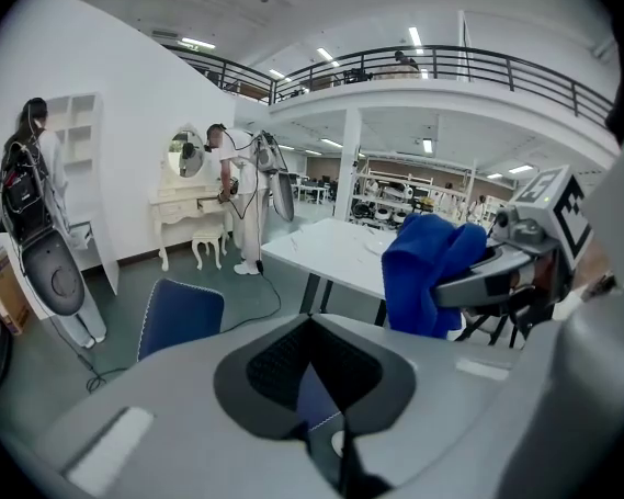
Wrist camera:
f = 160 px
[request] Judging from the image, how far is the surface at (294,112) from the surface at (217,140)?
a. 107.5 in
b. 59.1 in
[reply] a. 107.5 in
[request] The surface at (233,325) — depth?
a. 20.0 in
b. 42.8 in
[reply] b. 42.8 in
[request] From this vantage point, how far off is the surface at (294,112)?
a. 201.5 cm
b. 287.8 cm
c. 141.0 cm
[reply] b. 287.8 cm
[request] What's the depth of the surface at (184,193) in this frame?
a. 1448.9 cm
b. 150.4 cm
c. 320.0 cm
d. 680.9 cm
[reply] b. 150.4 cm
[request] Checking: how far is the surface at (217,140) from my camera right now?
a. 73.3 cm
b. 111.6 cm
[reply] b. 111.6 cm
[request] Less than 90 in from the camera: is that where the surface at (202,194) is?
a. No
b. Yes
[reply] b. Yes
